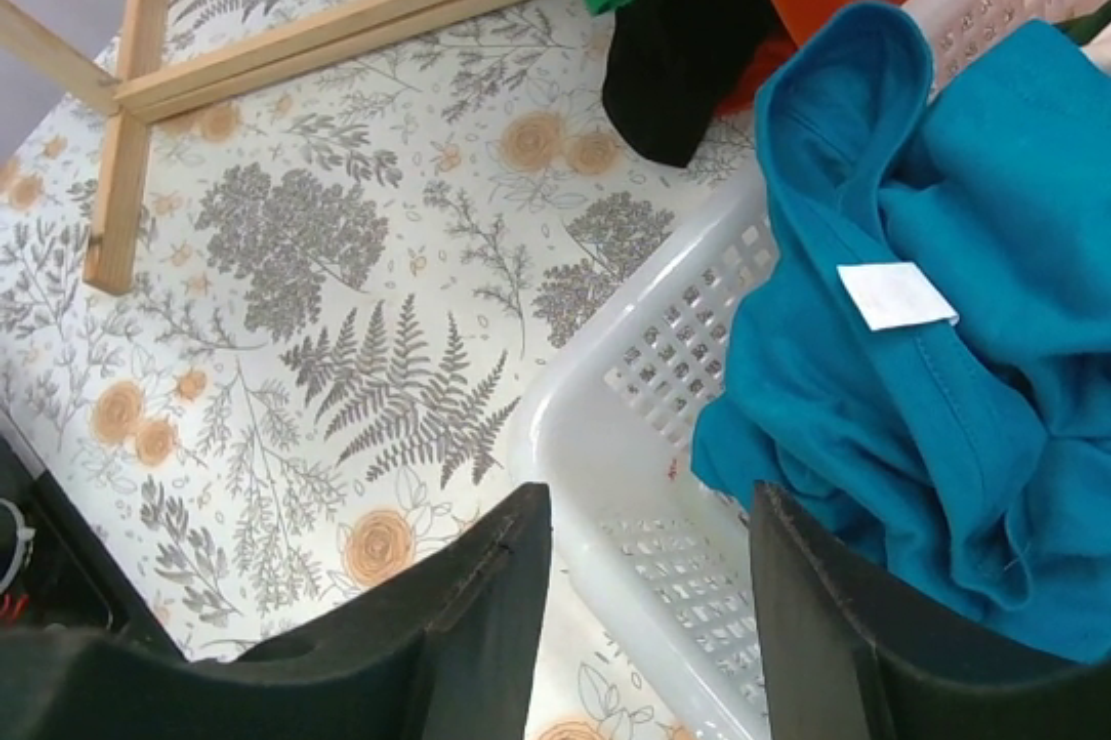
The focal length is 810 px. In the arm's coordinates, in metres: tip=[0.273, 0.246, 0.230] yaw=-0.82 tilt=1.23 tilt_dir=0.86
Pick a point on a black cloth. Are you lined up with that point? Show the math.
Black cloth: at (689, 31)
Where the gripper would land, going straight down: (800, 605)
Error right in the image ≈ -0.034 m
Error up in the image ≈ 0.278 m
Image right, in the arm's axes = (cos(yaw), sin(yaw)) = (cos(-0.82), sin(-0.82)) = (0.682, -0.731)
Image up, in the arm's axes = (-sin(yaw), cos(yaw)) = (0.731, 0.682)
Move = error right × image right + error up × image up = -0.034 × (0.682, -0.731) + 0.278 × (0.731, 0.682) = (0.180, 0.214) m
Goal = tip + move = (0.273, 0.246) + (0.180, 0.214) = (0.453, 0.460) m
Length of the move = √(0.180² + 0.214²) = 0.280 m
Lined up (within 0.02 m)? 0.280 ≥ 0.02, so no
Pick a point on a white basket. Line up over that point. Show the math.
White basket: at (648, 544)
Where the gripper would land, going straight down: (800, 605)
Error right in the image ≈ -0.047 m
Error up in the image ≈ 0.017 m
Image right, in the arm's axes = (cos(yaw), sin(yaw)) = (cos(-0.82), sin(-0.82)) = (0.682, -0.731)
Image up, in the arm's axes = (-sin(yaw), cos(yaw)) = (0.731, 0.682)
Move = error right × image right + error up × image up = -0.047 × (0.682, -0.731) + 0.017 × (0.731, 0.682) = (-0.020, 0.046) m
Goal = tip + move = (0.273, 0.246) + (-0.020, 0.046) = (0.253, 0.292) m
Length of the move = √((-0.020)² + 0.046²) = 0.050 m
Lined up to begin with (within 0.02 m)? 0.050 ≥ 0.02, so no
